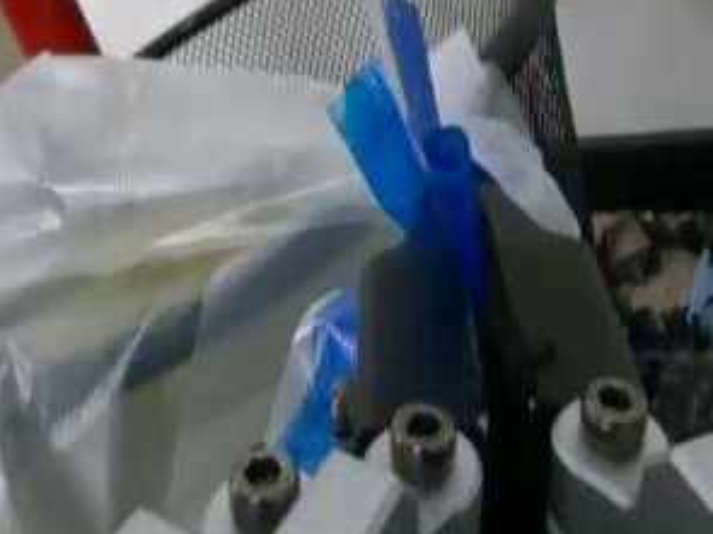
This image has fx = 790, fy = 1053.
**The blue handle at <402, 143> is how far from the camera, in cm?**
12.2

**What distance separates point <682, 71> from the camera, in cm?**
51.3

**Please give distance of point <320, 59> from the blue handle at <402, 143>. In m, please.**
0.244

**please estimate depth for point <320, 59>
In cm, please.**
35.7

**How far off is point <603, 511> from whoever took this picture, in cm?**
8.5

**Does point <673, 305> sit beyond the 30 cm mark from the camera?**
yes

